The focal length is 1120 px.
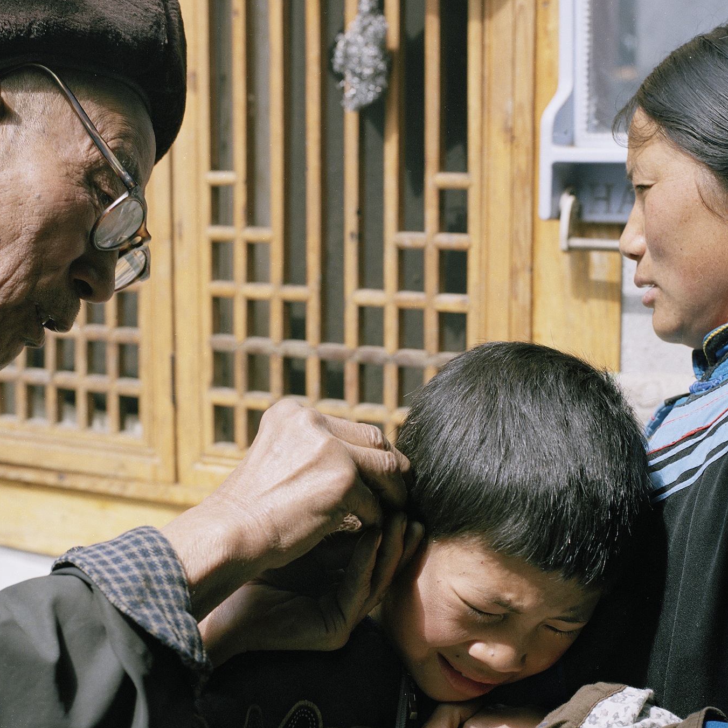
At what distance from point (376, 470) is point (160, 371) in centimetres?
302

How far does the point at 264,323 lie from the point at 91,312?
2.65 ft

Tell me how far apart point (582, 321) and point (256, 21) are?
164cm

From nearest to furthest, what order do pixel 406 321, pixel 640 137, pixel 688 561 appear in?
pixel 688 561, pixel 640 137, pixel 406 321

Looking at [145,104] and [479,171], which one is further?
[479,171]

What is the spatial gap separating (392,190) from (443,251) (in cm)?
27

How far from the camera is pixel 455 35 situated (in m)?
3.72

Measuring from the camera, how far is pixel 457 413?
1.56 m

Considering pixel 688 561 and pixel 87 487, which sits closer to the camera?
pixel 688 561

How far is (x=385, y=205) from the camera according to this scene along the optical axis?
12.6 ft

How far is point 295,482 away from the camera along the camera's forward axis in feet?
4.44

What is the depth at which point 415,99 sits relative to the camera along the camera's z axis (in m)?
3.85

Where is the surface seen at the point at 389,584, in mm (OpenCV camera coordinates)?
(37, 312, 1565)

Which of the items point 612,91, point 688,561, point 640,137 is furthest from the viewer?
point 612,91

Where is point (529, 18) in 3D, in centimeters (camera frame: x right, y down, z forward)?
(50, -104, 348)

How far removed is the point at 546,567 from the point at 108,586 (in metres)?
0.58

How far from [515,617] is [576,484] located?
0.63ft

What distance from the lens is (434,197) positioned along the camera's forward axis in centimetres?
372

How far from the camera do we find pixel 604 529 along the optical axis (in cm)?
144

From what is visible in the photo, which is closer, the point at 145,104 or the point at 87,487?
the point at 145,104

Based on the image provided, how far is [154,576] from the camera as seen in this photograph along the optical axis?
1.18 metres

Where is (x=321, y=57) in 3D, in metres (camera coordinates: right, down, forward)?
(-0.14, -1.04, 3.90)

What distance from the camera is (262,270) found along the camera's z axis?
426cm
